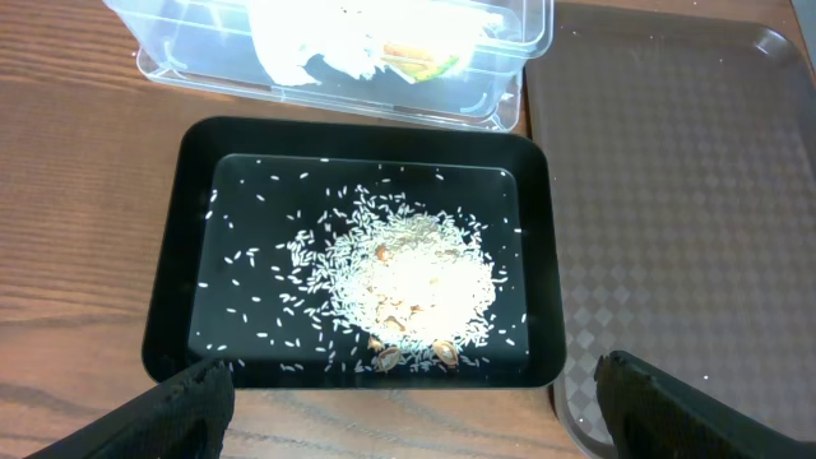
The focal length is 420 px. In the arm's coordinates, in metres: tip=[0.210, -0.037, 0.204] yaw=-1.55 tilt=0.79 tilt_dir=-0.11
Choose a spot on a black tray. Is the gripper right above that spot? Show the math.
Black tray: pixel (239, 152)
Spot straight below the gripper: (368, 370)
Offset right in the picture ≈ -0.110 m
Offset up in the picture ≈ 0.164 m
Picture right, in the arm's axes = (cos(yaw), sin(yaw)) = (cos(-1.55), sin(-1.55)) = (0.021, -1.000)
Picture up, in the arm's axes = (-sin(yaw), cos(yaw)) = (1.000, 0.021)
Move = offset right × picture right + offset up × picture up = -0.110 × (0.021, -1.000) + 0.164 × (1.000, 0.021) = (0.162, 0.113) m
New position = tip + move = (0.210, -0.037) + (0.162, 0.113) = (0.372, 0.076) m
Length of the move = √(0.162² + 0.113²) = 0.198 m
Lined up (within 0.02 m)? 0.198 ≥ 0.02, so no
